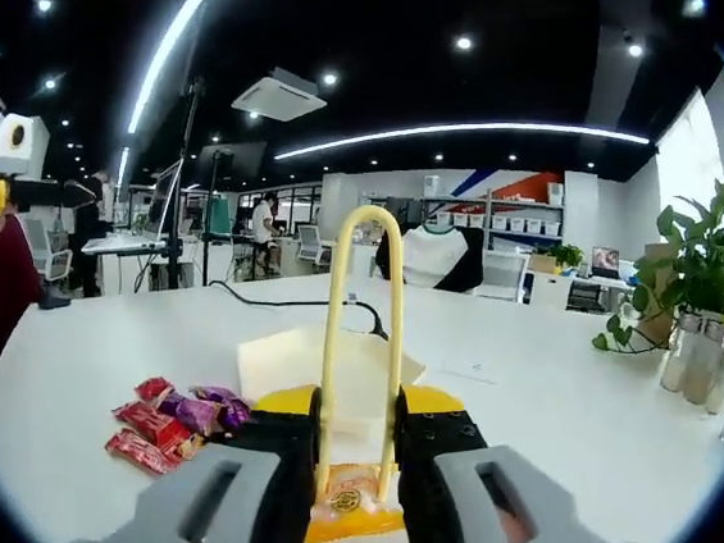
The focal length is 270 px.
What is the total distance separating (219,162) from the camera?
1669mm

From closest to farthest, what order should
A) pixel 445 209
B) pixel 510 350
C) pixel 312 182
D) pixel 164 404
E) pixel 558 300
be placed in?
1. pixel 164 404
2. pixel 510 350
3. pixel 558 300
4. pixel 445 209
5. pixel 312 182

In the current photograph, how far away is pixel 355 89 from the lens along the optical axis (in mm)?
2907

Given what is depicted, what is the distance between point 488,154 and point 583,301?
314.0cm

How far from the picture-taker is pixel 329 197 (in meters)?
5.848

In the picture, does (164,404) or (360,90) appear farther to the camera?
(360,90)

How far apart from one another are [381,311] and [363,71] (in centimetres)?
306.2

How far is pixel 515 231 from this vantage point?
394.6 centimetres

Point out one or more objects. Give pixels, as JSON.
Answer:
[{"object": "yellow snack", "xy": [351, 503]}, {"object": "table", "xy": [567, 420]}]

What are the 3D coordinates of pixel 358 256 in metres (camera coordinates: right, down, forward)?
(-0.050, -0.191, 3.494)

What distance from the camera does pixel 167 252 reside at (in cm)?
69.7

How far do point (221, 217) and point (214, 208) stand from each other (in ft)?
0.293

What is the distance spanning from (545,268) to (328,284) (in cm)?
218.9

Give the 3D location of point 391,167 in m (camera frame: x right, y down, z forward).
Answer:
(0.635, -2.230, 5.436)

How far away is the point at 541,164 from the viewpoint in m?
3.744

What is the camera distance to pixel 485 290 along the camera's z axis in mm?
2112

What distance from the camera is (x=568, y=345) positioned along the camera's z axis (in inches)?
16.22

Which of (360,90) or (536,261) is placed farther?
(360,90)
